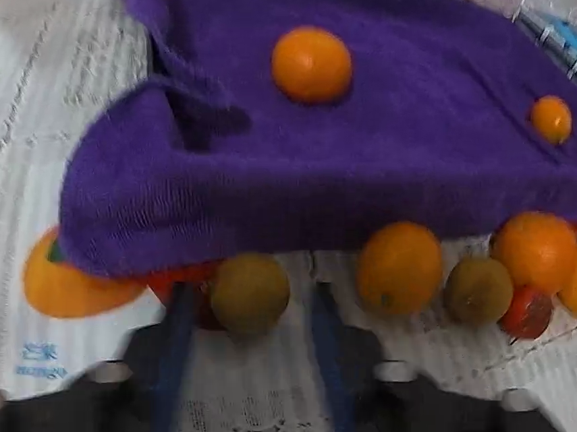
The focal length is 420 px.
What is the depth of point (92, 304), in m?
0.123
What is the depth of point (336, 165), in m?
0.131
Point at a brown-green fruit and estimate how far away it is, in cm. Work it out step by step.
Location: (251, 294)
Edge pixels: (230, 335), (261, 254)
Size in pixels = √((261 − 230)² + (335 − 254)²) = 87 px
True size ≈ 2.7 cm
Depth = focal length × true size ÷ size in pixels = 420 × 2.7 ÷ 87 = 13.0 cm
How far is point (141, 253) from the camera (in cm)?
12.8
